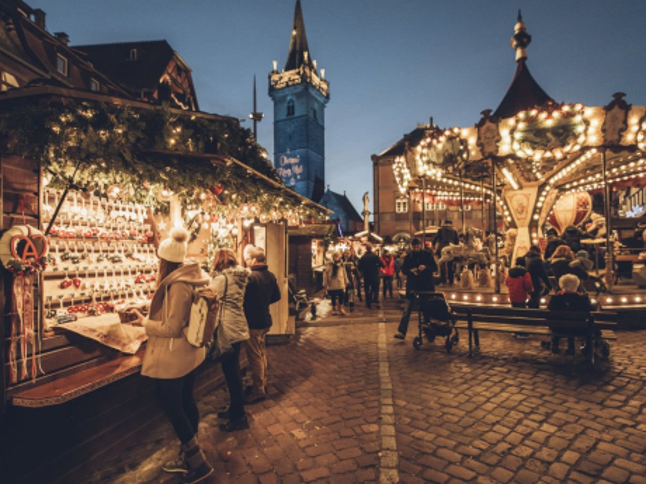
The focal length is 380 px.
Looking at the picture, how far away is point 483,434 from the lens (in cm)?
347

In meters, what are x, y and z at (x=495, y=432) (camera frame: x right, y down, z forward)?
(1.66, 1.83, 3.49)

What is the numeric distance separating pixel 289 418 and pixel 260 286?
1.52 m

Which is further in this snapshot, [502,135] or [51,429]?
[502,135]

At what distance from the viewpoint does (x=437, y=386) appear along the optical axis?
4.74 meters

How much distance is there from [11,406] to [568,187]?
16.0m

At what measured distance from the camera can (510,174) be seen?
1166 cm

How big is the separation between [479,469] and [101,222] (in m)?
5.12

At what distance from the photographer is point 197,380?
4.80 metres

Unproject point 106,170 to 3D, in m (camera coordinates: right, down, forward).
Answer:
(-2.13, -0.71, 3.97)

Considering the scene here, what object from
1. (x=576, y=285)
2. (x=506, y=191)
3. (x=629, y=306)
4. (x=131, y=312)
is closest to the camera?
(x=131, y=312)

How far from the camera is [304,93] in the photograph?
2304 inches

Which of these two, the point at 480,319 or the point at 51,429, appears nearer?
the point at 51,429

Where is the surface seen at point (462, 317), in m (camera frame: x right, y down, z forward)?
(2.38, 1.28, 6.21)

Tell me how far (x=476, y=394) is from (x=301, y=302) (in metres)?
6.53

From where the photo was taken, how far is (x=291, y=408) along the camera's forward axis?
4.37 m

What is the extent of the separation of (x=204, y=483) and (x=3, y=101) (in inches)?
131

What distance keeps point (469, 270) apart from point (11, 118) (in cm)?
1025

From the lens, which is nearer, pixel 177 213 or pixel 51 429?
pixel 51 429

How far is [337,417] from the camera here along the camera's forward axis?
4.04 m

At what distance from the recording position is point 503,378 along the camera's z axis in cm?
492

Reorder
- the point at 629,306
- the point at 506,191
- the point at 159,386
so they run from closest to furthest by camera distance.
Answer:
the point at 159,386 < the point at 629,306 < the point at 506,191

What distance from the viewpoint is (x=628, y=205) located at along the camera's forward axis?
36179mm
